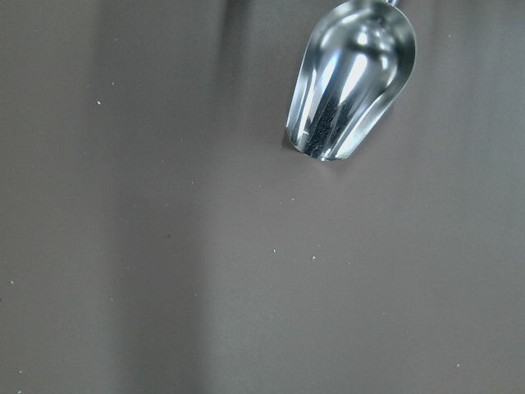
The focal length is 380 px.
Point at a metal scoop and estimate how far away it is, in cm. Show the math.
Location: (359, 55)
Opposite edges: (302, 61), (397, 93)
Size in the image = sqrt((397 - 302)^2 + (93 - 61)^2) = 100 px
Actual size ≈ 9.2 cm
Depth = focal length * actual size / size in the image = 380 * 9.2 / 100 = 35.0 cm
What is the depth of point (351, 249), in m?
0.386
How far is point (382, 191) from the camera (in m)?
0.385
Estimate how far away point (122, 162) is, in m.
0.374
